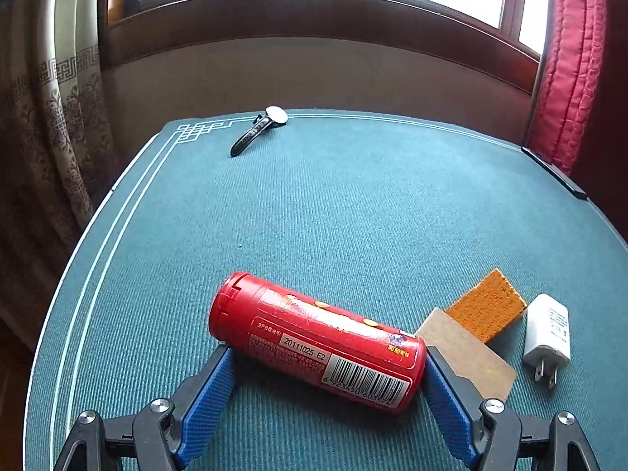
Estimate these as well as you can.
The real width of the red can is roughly 3.1 cm.
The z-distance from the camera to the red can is 9.8 cm.
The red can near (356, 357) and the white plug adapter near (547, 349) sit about 10.9 cm from each other.
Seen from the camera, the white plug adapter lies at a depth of 11.1 cm.
